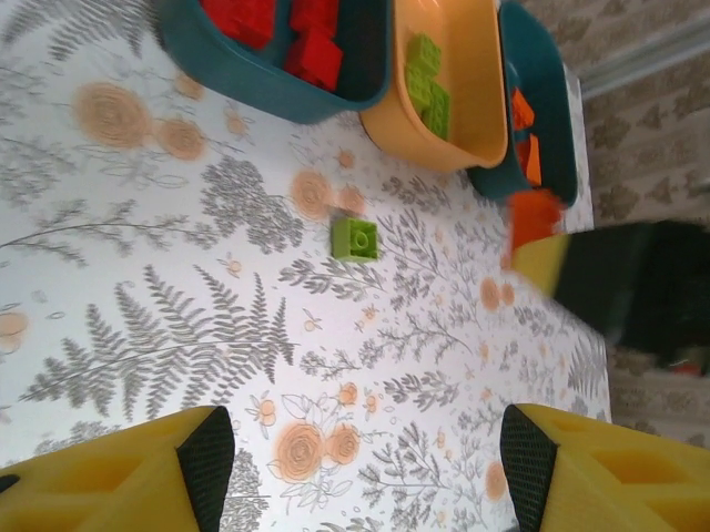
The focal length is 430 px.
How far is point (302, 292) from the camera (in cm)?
32.9
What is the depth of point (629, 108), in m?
0.810
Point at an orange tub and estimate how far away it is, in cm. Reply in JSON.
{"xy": [462, 27], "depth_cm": 49.0}
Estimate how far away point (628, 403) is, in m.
0.733
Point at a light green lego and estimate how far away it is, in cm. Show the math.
Position in the image: (353, 235)
Edges: (332, 239), (376, 239)
Size in pixels = 376 - 332 = 44 px
Physical size ≈ 3.7 cm
Depth = focal length * physical size / size in pixels = 430 * 3.7 / 44 = 36.2 cm
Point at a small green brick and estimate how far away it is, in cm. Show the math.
Position in the image: (423, 52)
Edges: (408, 44), (439, 62)
Size in pixels = sqrt((439 - 408)^2 + (62 - 44)^2) = 36 px
Physical size ≈ 3.7 cm
Depth = focal length * physical size / size in pixels = 430 * 3.7 / 36 = 44.2 cm
